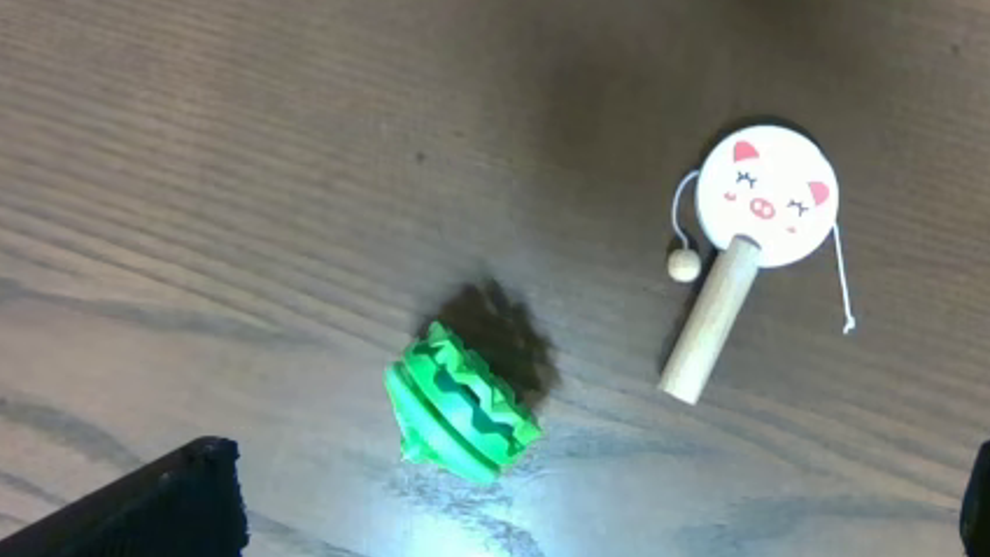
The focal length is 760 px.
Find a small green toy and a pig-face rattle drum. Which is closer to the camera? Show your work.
Small green toy: pixel (471, 432), depth ≈ 22.6 cm
Pig-face rattle drum: pixel (765, 187), depth ≈ 26.8 cm
Compare the depths: 22.6 < 26.8
Answer: small green toy
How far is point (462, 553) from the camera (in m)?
0.269
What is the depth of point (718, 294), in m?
0.261
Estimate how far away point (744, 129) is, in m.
0.281
